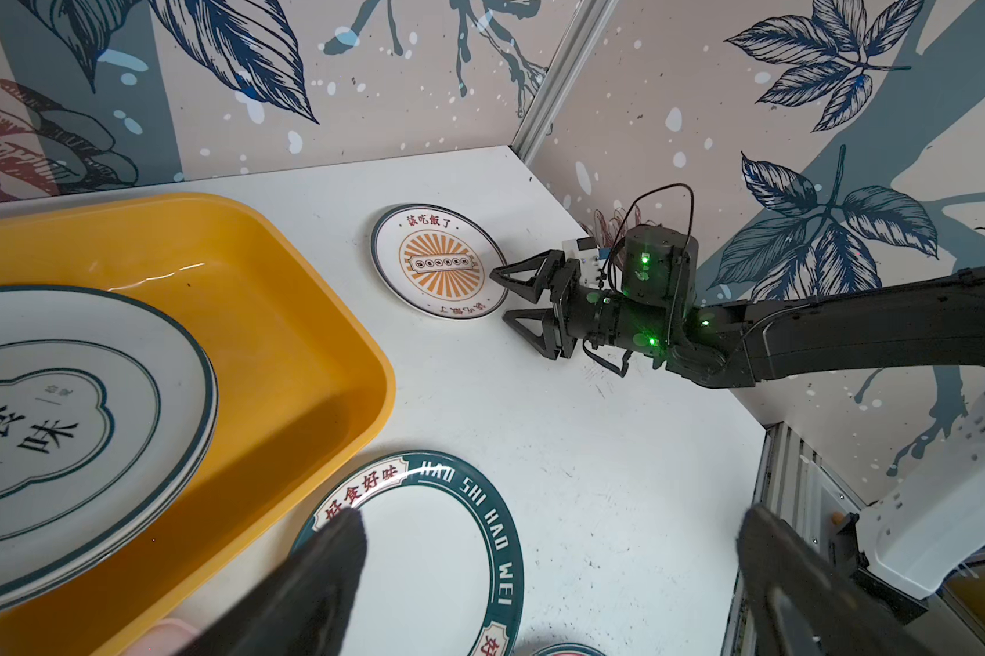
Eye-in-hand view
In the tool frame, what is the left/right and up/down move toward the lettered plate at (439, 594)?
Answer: left: 8.6 centimetres, then down: 24.6 centimetres
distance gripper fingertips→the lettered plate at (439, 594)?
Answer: about 28.7 centimetres
